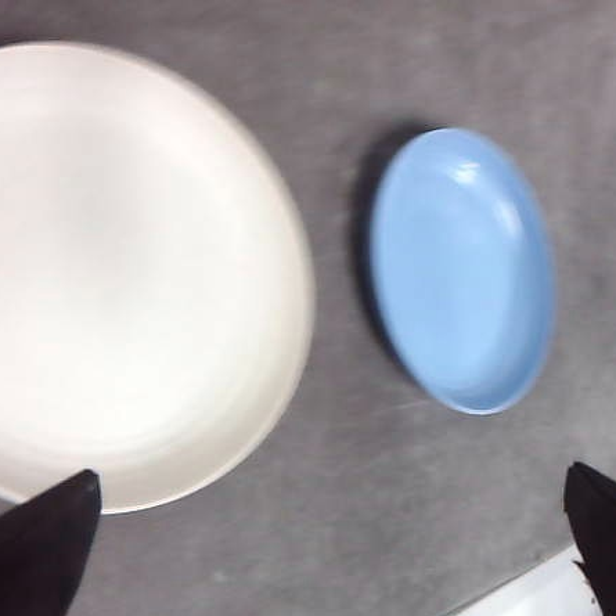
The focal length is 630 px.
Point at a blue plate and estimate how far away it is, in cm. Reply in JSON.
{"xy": [464, 272], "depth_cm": 46.2}
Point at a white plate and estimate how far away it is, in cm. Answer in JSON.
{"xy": [76, 262], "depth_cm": 28.5}
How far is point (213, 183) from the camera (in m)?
0.330
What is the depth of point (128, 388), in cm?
29.6
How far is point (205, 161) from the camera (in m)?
0.327
